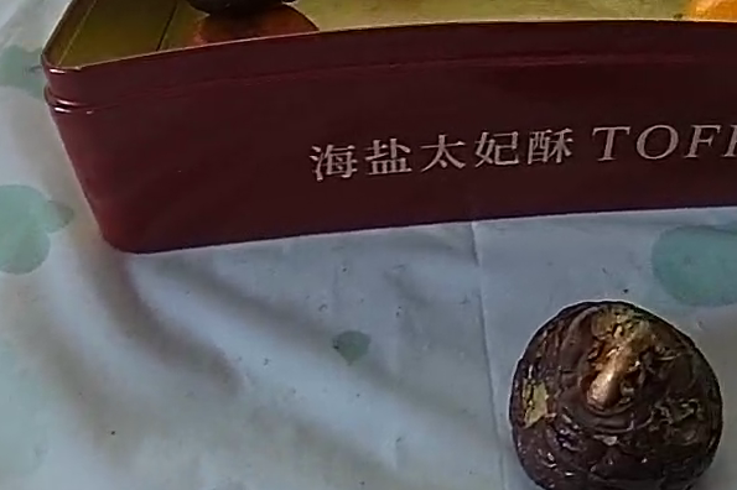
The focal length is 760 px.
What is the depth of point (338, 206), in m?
0.167
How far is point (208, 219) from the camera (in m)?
0.164
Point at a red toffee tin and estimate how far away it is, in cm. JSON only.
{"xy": [514, 150], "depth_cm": 16.1}
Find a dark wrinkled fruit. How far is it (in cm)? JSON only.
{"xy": [612, 405], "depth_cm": 12.0}
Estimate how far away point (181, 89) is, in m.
0.138
